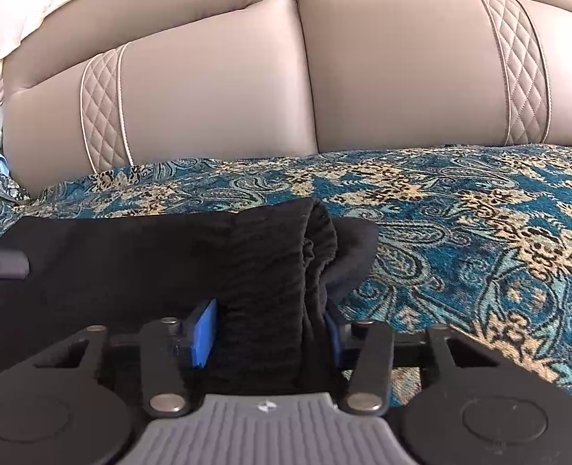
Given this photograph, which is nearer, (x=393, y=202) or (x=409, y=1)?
(x=393, y=202)

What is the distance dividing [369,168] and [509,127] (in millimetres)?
274

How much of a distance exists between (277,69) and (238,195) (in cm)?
23.6

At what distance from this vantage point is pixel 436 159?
326 millimetres

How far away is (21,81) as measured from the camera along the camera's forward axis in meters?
0.51

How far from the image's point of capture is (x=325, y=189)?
11.59 inches

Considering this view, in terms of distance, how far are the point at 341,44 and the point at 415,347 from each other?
453 mm

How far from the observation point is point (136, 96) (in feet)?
1.50

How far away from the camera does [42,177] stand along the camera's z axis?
0.53 metres

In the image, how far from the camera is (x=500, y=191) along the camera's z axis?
245mm

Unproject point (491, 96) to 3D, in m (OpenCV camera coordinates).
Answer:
(0.297, -0.190, 0.389)

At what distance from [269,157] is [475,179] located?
0.30 m

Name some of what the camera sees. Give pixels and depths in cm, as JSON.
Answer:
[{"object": "padded beige headboard", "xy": [361, 71], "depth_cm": 42.4}]

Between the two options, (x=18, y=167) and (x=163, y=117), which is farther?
(x=18, y=167)

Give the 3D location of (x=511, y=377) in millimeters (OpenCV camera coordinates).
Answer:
(50, 32, 57)

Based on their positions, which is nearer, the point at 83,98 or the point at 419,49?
the point at 419,49

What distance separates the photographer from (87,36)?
0.47 metres

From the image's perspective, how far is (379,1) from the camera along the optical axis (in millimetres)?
398
